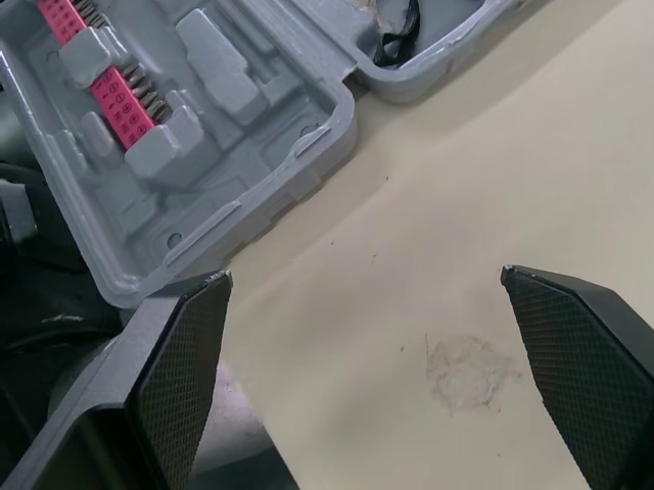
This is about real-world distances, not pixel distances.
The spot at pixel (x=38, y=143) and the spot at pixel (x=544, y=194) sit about 21.0 cm from each other.
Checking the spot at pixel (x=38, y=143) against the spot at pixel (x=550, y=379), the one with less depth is the spot at pixel (x=550, y=379).
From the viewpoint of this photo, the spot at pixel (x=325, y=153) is 14.2 cm away.
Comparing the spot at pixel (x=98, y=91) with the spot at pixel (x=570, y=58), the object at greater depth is the spot at pixel (x=98, y=91).
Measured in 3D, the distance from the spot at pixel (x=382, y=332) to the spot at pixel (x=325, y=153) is 6.6 cm.
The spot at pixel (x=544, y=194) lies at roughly 14.0 cm from the camera.
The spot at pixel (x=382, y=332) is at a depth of 14.2 cm.
